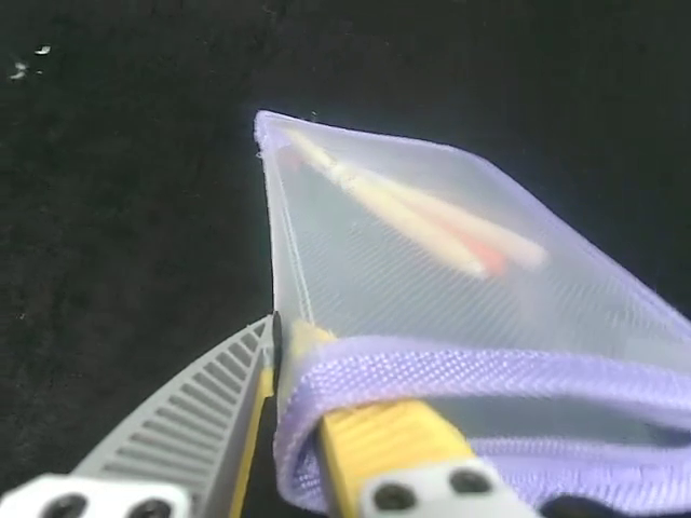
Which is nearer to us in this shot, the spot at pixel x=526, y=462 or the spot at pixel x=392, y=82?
spot at pixel x=526, y=462
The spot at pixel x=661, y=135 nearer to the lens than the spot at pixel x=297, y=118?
Nope
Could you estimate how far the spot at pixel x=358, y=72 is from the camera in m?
0.284
